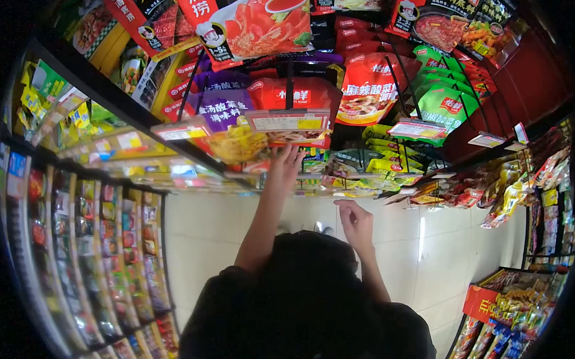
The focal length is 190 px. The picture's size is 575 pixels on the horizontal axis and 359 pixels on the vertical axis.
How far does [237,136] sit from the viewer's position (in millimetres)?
418

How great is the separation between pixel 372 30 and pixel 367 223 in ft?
1.465

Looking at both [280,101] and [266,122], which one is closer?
[266,122]

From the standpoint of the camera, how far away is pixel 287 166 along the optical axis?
534 mm

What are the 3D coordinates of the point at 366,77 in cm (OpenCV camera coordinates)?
(16.7, -21.7, 34.3)

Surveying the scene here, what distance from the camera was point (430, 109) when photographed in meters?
0.342

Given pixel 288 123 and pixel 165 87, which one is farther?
pixel 165 87

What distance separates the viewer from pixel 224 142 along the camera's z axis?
43.1cm

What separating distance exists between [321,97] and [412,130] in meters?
0.177

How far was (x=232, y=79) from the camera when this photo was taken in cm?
33.2

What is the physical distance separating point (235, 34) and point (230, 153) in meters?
0.326

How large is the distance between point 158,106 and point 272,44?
28.3 cm

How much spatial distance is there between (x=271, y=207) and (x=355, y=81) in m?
0.350

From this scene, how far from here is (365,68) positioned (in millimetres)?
320

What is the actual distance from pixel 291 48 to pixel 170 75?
1.008 ft

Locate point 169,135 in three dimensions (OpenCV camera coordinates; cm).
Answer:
(-18.8, -6.9, 25.7)

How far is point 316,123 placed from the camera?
0.235 meters

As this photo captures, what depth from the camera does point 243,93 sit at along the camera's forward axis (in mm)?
359

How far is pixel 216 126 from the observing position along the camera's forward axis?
1.245 ft

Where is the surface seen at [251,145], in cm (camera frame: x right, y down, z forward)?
(-9.0, -8.4, 46.1)
